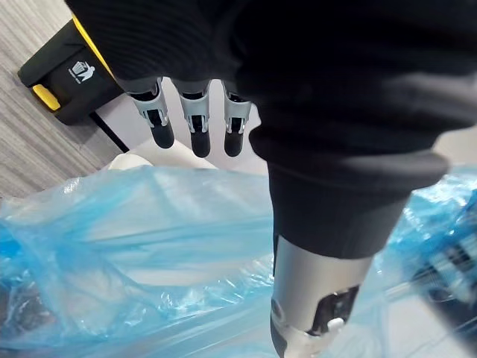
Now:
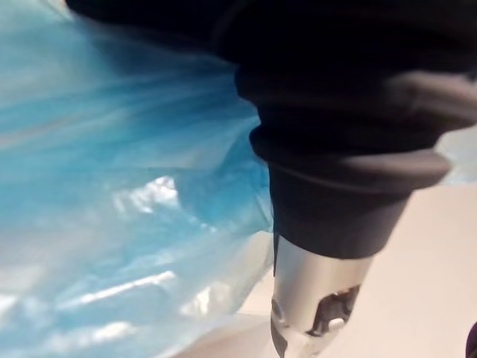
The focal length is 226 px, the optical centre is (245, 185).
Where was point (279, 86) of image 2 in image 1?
on the gripper
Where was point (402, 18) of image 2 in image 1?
on the gripper
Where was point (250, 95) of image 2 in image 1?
on the gripper
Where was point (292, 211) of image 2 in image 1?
on the gripper
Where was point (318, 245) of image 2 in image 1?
on the gripper
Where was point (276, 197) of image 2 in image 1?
on the gripper
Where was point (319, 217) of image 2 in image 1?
on the gripper
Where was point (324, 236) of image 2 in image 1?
on the gripper
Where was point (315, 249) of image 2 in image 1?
on the gripper
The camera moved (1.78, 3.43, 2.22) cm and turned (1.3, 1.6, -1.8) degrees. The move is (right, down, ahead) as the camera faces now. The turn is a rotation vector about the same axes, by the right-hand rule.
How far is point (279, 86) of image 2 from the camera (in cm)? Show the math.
Same point in image 1: it moves with the camera, so can't triangulate
Depth ~ 7.0 cm
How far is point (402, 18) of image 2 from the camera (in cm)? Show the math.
Same point in image 1: it moves with the camera, so can't triangulate
Depth ~ 5.1 cm
